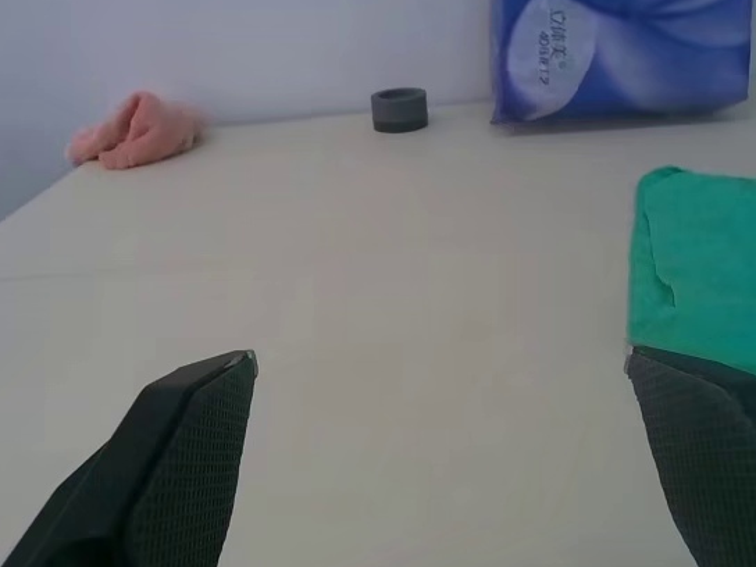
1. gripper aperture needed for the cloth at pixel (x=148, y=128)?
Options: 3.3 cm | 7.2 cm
7.2 cm
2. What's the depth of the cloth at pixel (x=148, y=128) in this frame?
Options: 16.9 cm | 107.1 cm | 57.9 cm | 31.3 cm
57.9 cm
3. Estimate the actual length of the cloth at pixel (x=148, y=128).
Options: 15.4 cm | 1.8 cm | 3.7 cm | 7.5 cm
15.4 cm
